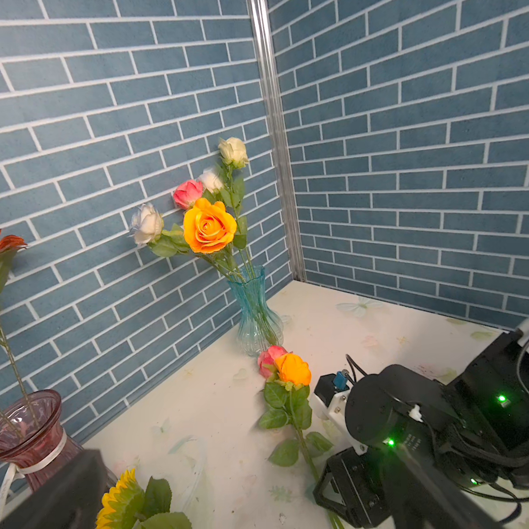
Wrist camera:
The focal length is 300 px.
Sorting the image centre and the sunflower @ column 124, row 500 by x ascending, which comes first, the centre or the object?
a. the centre b. the object
Answer: b
Does a tool sliding straight from the broad leaf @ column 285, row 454 to the sunflower move toward the image's right edge?
a. no b. yes
Answer: a
